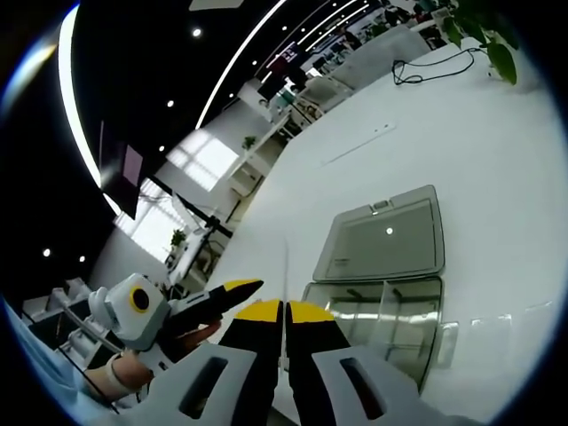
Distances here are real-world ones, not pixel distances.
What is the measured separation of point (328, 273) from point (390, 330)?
0.11 meters

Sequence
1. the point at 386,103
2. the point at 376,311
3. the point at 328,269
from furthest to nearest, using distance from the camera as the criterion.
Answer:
1. the point at 386,103
2. the point at 328,269
3. the point at 376,311

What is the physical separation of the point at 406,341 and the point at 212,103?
6.11m

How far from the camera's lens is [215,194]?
4.85 meters

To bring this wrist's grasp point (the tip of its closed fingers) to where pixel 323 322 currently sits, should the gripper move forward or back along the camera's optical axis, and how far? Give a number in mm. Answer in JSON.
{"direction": "back", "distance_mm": 44}

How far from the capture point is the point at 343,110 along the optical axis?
74.7 centimetres

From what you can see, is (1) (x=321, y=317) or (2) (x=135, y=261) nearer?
(1) (x=321, y=317)

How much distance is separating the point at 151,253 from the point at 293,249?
4730mm

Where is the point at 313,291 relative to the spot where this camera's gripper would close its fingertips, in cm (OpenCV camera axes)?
(3.3, 3.2, 9.7)

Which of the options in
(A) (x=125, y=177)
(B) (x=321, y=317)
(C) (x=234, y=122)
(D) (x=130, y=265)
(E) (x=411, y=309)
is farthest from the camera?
(C) (x=234, y=122)

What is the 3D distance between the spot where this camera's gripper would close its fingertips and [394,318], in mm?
122

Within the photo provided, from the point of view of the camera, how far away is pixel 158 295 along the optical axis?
0.16 meters

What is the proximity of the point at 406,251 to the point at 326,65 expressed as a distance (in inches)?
232.15

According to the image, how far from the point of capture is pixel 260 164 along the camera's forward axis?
3.84 meters

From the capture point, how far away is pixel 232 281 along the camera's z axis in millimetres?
222

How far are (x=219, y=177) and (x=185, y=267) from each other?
4.63 m

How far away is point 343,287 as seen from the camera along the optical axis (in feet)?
0.66

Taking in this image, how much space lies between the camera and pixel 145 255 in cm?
363.6

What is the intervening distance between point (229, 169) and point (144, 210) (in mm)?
2666

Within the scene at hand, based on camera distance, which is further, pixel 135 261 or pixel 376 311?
pixel 135 261

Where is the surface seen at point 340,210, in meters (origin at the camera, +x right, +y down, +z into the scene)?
(0.106, -0.012, 0.347)

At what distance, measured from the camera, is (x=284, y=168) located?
0.86 meters

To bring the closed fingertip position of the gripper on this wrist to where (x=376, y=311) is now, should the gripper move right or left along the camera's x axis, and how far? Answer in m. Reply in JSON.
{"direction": "right", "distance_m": 0.099}

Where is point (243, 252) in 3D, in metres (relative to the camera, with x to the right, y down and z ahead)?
(-0.134, 0.115, 0.599)

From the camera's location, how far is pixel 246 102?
5103mm

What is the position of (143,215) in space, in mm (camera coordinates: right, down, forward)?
(-3544, -53, 3750)

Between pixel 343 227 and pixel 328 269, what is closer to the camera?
pixel 328 269
